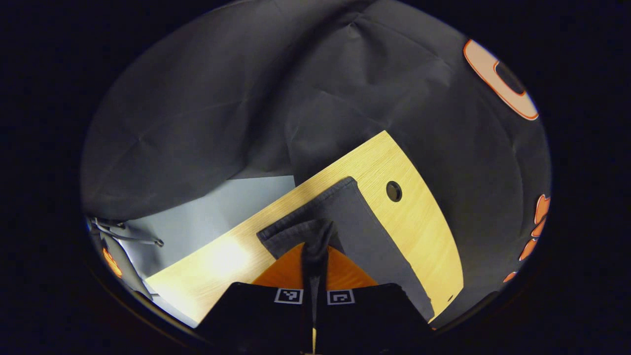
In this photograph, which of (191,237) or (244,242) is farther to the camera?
(191,237)

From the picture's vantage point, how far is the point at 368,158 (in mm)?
382

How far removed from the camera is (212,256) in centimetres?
19.8

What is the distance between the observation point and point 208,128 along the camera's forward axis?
40.9 centimetres

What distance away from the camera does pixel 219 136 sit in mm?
482

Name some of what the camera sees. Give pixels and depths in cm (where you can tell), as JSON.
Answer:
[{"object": "chair", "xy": [116, 246]}, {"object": "jeans", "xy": [365, 231], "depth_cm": 31.3}]

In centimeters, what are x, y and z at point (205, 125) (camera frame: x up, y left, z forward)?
(20.3, 35.2, 38.4)

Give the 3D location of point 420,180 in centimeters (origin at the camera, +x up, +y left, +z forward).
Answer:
(0.3, -34.8, 44.2)

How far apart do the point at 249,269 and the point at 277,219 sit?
0.117 m

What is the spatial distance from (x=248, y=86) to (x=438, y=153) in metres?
0.583

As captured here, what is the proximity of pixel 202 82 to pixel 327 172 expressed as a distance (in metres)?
0.409

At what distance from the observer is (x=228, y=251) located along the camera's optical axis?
8.36 inches

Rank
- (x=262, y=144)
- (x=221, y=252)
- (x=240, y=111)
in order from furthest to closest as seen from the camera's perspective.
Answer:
(x=262, y=144) > (x=240, y=111) > (x=221, y=252)

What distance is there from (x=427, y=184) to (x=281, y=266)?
1.669 feet

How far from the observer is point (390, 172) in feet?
1.307

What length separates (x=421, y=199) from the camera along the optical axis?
1.385 ft

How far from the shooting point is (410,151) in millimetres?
417

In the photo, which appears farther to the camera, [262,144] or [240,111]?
[262,144]
